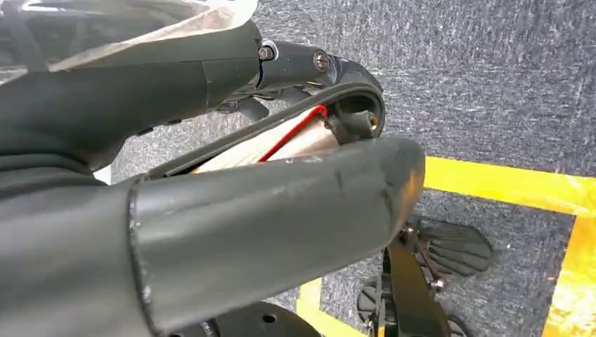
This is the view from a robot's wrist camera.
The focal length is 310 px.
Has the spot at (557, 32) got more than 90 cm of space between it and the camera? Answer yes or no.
No.
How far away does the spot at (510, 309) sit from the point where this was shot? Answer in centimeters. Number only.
50.3
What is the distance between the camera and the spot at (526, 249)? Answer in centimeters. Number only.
48.4
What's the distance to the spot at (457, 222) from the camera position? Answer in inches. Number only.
21.3
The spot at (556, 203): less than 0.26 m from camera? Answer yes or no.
No.
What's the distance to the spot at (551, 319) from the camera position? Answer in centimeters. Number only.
47.3
